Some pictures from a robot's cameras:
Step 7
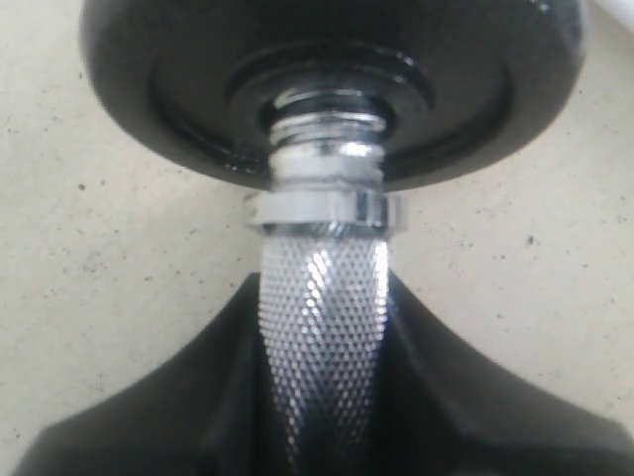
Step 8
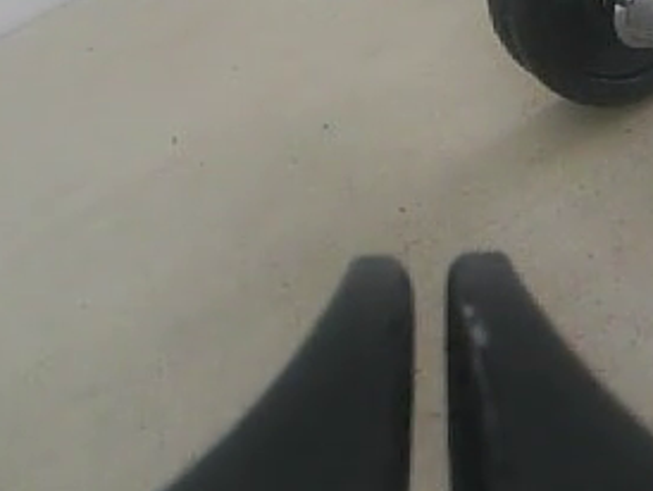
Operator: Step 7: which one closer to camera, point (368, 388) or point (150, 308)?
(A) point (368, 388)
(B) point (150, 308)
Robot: (A) point (368, 388)
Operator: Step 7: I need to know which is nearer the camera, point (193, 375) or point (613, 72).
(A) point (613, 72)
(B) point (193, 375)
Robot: (B) point (193, 375)
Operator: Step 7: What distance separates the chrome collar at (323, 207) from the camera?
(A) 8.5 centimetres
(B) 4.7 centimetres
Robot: (A) 8.5 centimetres
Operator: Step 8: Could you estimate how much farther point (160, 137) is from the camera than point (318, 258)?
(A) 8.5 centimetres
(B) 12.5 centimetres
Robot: (A) 8.5 centimetres
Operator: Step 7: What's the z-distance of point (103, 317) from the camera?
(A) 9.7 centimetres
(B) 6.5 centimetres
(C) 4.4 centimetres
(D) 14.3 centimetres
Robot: (D) 14.3 centimetres
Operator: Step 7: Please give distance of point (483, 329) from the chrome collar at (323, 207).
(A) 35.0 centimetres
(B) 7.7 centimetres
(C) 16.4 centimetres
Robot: (B) 7.7 centimetres
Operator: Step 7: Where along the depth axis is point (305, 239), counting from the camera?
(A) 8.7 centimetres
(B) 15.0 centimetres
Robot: (A) 8.7 centimetres
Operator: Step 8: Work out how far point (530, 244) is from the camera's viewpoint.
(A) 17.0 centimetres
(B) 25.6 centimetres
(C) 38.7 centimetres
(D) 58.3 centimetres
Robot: (C) 38.7 centimetres
